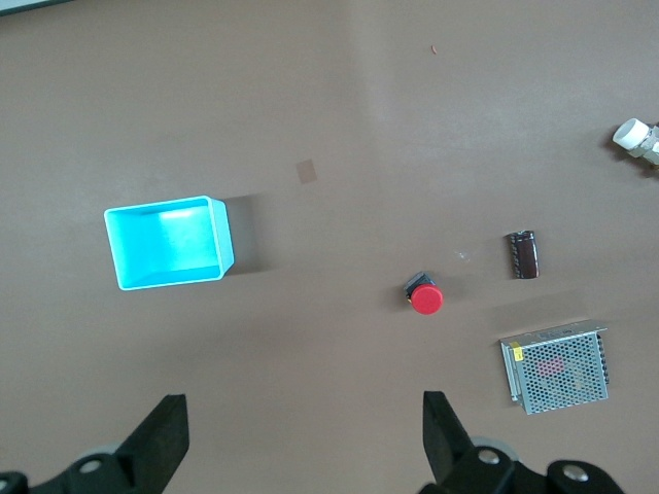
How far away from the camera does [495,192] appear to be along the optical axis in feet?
1.77

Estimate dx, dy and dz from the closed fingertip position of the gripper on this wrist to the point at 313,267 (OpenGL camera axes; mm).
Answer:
(-17, 40, -408)

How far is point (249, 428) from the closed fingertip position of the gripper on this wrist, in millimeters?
514

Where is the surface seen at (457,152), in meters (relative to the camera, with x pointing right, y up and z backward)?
(0.168, 0.133, -0.535)

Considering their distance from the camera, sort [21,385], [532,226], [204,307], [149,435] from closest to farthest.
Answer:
[149,435] < [532,226] < [204,307] < [21,385]

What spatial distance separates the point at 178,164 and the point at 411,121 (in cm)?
32.9

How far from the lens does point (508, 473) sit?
0.10m

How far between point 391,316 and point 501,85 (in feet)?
1.13

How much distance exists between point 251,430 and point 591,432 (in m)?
0.51

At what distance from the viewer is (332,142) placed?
21.46 inches

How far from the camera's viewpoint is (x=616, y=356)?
1.835ft

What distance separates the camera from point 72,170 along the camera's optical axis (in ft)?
1.89

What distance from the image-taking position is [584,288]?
0.55 metres

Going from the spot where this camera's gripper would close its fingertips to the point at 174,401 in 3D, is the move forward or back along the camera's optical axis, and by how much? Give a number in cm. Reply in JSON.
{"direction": "back", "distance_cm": 2.3}

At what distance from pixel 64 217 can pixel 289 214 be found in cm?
34.0

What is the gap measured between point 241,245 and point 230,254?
0.074ft

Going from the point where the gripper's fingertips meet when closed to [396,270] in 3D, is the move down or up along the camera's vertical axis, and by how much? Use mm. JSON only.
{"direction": "up", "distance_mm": 36}

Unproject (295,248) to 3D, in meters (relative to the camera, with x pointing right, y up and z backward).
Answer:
(-0.054, 0.004, -0.570)

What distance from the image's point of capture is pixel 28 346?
24.58 inches

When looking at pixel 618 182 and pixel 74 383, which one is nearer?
pixel 618 182

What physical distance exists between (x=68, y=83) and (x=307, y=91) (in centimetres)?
34.1

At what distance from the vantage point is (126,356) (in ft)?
2.02

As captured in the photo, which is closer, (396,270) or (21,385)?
(396,270)

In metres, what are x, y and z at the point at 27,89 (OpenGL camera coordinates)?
(-0.436, 0.232, -0.565)

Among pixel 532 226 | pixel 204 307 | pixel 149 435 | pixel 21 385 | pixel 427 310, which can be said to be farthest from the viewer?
pixel 21 385

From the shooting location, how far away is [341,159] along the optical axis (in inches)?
21.55

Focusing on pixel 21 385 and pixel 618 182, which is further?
pixel 21 385
